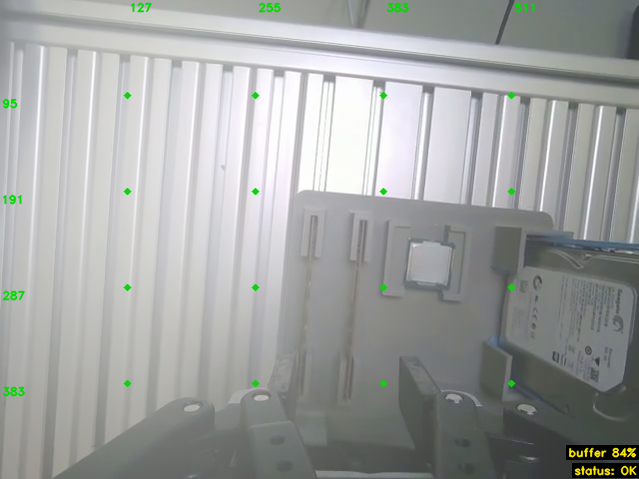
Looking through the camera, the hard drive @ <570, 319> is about 23.3 cm away.
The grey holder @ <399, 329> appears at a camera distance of 31.1 cm.
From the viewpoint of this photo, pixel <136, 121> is 30.5 cm away.
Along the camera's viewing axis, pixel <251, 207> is 31.1 cm out.
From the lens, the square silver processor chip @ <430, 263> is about 29.9 cm away.
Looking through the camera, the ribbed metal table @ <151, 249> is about 31.0 cm away.
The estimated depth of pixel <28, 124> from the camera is 30.2 cm.
